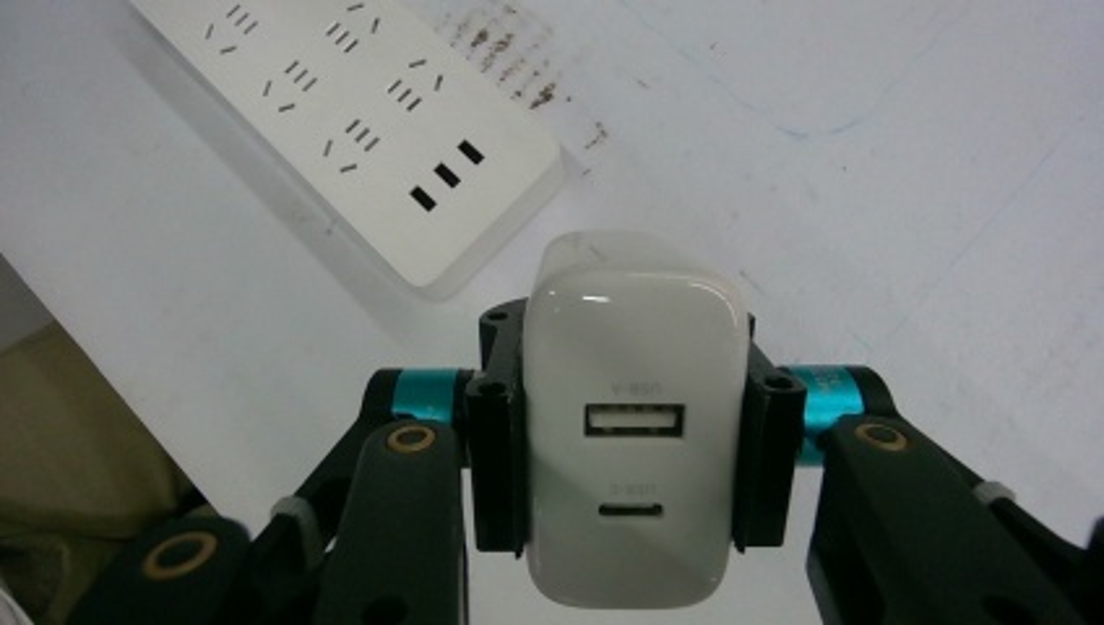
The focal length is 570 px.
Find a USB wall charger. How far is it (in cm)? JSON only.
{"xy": [636, 430], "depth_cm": 8.1}
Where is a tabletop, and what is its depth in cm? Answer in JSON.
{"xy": [912, 196], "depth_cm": 25.0}
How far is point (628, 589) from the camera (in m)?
0.09
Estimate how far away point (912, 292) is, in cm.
24.3
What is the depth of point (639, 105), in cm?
26.6
